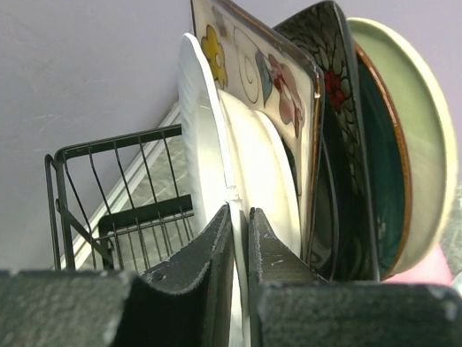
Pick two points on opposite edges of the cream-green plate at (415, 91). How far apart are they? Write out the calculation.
Real span ~ 14.4 cm
Edge pixels: (393, 30), (431, 248)
Span in pixels = sqrt((431 - 393)**2 + (248 - 30)**2) = 221 px
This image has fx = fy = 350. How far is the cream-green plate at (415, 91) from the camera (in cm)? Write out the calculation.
Depth = focal length * real span / span in pixels = 350 * 14.4 / 221 = 22.8 cm
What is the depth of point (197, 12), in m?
0.279
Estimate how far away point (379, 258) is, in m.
0.213
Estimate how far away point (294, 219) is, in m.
0.167
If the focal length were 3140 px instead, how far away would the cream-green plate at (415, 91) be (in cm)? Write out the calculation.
Depth = focal length * real span / span in pixels = 3140 * 14.4 / 221 = 204.6 cm
